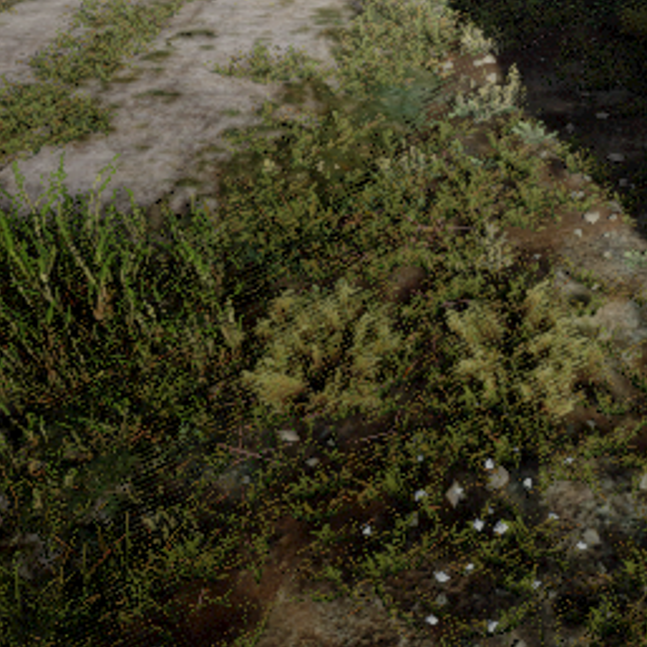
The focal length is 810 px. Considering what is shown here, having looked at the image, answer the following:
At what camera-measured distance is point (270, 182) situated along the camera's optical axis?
5.03 meters

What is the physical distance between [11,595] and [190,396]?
1.10 m

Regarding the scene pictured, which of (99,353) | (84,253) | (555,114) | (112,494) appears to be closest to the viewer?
(112,494)

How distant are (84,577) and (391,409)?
4.73 ft

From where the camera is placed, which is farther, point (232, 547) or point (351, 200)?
point (351, 200)

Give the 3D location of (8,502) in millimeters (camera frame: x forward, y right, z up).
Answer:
(3537, -1212, -727)

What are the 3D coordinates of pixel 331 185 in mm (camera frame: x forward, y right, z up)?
(5146, 88, 853)

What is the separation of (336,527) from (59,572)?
1.06m

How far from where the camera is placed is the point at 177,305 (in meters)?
4.38

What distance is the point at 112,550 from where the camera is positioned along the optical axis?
3363mm

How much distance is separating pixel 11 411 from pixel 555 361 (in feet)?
8.12

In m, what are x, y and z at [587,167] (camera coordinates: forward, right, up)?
(5.02, 1.72, 1.01)

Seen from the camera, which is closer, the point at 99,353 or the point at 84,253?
the point at 99,353

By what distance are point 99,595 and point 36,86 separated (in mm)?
4503

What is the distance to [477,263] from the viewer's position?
14.6ft

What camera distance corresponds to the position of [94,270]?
4.28m

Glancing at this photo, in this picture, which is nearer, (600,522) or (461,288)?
(600,522)

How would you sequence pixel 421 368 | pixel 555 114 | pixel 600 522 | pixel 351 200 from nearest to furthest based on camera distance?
pixel 600 522 → pixel 421 368 → pixel 351 200 → pixel 555 114

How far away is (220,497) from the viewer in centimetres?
355

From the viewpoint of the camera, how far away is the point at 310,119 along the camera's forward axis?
18.6ft

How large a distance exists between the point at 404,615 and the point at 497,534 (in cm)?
47

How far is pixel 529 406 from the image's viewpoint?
358 cm

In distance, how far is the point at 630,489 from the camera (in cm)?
325
